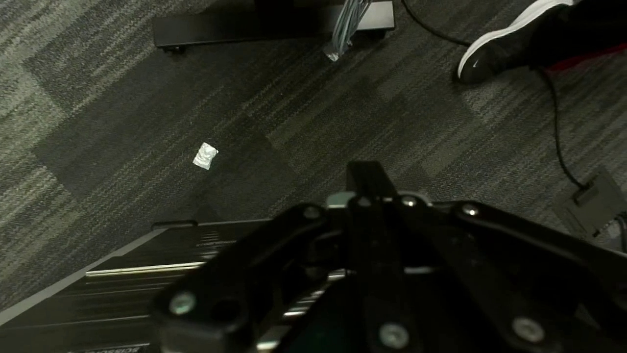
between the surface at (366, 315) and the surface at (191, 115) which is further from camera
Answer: The surface at (191, 115)
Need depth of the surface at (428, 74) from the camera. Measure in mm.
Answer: 1036 mm
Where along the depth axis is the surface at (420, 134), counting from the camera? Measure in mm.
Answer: 1043 mm
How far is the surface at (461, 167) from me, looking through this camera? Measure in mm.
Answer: 1056 mm
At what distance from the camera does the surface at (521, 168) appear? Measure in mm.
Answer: 1069 mm
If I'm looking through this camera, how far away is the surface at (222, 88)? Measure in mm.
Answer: 1003 mm
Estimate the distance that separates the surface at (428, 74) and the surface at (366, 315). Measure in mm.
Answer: 1060 mm
